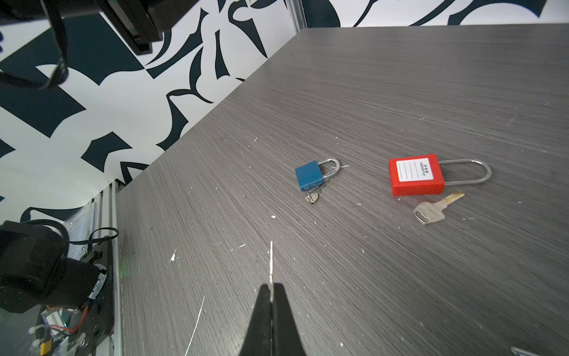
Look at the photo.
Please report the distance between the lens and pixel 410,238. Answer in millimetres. 203 millimetres.
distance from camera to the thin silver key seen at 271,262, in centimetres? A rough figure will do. 23 centimetres.
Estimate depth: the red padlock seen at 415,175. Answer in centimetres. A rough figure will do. 22 centimetres.
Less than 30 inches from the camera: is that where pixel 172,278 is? Yes.
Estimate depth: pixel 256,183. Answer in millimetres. 336 millimetres.
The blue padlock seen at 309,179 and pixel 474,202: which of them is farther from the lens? The blue padlock seen at 309,179.
